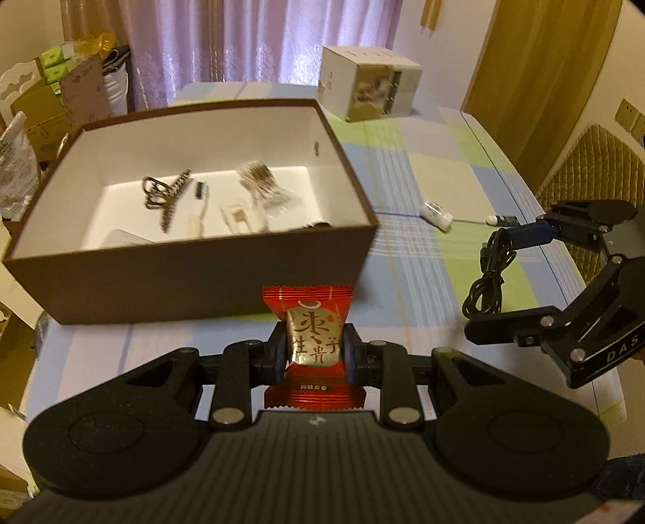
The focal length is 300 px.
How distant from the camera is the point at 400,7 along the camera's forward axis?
1038mm

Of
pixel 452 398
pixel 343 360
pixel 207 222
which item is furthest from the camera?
pixel 207 222

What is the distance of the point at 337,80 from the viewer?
1.756ft

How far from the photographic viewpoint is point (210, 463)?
44mm

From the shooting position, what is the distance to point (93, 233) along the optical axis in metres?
0.330

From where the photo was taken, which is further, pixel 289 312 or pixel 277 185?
pixel 277 185

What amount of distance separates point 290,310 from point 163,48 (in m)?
1.668

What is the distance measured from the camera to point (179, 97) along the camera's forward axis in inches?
23.21

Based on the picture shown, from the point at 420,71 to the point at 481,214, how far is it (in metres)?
0.349

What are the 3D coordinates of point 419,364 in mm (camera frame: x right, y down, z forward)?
(33, 35, 90)

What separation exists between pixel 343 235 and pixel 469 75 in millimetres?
784

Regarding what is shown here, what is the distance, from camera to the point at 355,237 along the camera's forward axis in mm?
232

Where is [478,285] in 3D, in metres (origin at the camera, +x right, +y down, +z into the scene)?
(0.103, 0.018, 0.172)

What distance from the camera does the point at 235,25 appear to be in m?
1.117

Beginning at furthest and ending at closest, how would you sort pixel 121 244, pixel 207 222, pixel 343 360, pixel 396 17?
pixel 396 17, pixel 207 222, pixel 121 244, pixel 343 360

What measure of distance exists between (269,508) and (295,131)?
42.9 cm

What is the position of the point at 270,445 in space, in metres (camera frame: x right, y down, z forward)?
(-0.009, 0.037, 0.051)

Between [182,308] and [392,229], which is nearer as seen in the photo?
[182,308]

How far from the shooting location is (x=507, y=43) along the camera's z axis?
0.538 meters

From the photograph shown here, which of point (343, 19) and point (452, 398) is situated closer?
point (452, 398)

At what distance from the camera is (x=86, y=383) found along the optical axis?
21.6 cm

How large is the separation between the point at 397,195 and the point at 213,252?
0.323 meters

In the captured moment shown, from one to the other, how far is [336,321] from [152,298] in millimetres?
183
